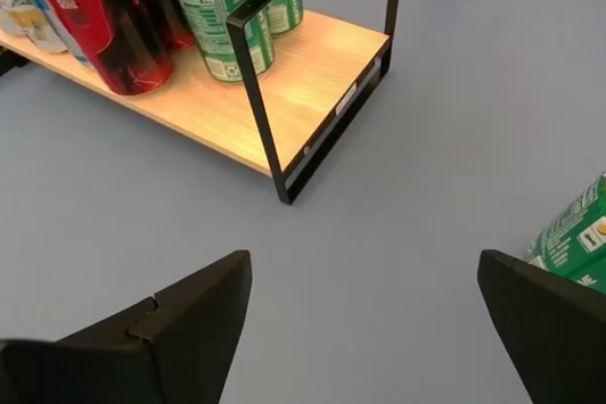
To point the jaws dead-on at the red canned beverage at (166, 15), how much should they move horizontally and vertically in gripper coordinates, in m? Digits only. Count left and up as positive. 0.160, 0.102
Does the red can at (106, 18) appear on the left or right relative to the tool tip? left
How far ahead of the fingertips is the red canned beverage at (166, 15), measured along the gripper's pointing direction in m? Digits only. 0.273
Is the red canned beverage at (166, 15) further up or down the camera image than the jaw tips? up
